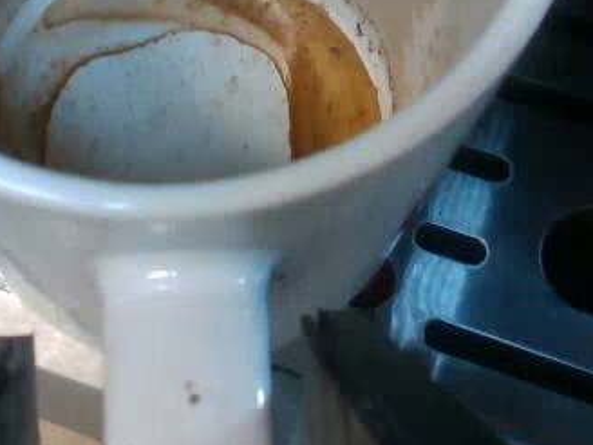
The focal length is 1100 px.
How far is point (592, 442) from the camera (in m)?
0.181
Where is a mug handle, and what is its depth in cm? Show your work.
Position in the image: (187, 324)
Edge pixels: (105, 410), (270, 408)
Size in pixels = √((270 - 105)² + (410 - 408)²) = 165 px
Actual size ≈ 1.6 cm
Distance from the camera = focal length × actual size / size in pixels = 1100 × 1.6 / 165 = 10.7 cm
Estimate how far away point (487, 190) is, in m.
0.196
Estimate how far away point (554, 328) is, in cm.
18.7
